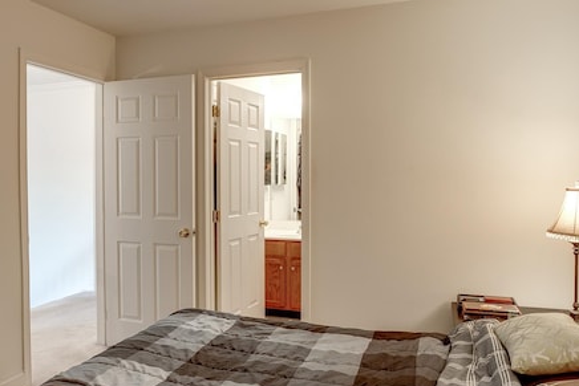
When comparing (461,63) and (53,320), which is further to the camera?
(53,320)

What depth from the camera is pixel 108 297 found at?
3.70 m

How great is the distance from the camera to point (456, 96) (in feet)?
9.69

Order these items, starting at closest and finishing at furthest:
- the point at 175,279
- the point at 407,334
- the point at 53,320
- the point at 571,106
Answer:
1. the point at 407,334
2. the point at 571,106
3. the point at 175,279
4. the point at 53,320

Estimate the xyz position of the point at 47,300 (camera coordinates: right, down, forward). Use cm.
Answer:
(-276, 123, 526)

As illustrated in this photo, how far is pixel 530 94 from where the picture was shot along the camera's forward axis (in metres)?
2.82

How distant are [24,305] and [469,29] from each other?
10.8ft

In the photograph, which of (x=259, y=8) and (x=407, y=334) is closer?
(x=407, y=334)

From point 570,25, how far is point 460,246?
1.42 metres

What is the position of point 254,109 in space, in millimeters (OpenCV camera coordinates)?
(-309, -727, 4083)

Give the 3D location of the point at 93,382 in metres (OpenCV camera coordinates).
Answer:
(-0.63, 0.61, 1.48)

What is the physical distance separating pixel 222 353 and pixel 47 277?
4.36 meters

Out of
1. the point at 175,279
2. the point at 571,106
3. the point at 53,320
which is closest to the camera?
the point at 571,106

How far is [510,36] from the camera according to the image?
2853 mm

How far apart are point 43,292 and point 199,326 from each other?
405 cm

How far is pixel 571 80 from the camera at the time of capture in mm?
2759

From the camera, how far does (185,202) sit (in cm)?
347

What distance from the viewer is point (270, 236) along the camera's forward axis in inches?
180

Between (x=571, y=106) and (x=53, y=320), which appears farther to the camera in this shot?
(x=53, y=320)

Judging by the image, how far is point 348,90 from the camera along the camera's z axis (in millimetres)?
3159

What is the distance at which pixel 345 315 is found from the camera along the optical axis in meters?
3.20

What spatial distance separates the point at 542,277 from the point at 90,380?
2.52 meters

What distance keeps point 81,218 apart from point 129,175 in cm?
243
